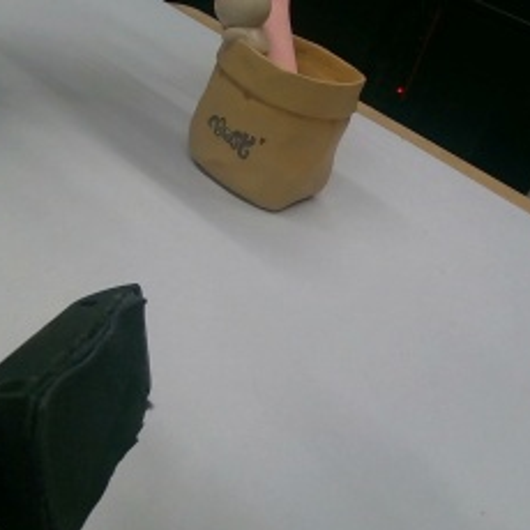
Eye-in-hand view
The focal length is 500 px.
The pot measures 3.0 inches across.
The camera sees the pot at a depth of 9.9 inches.
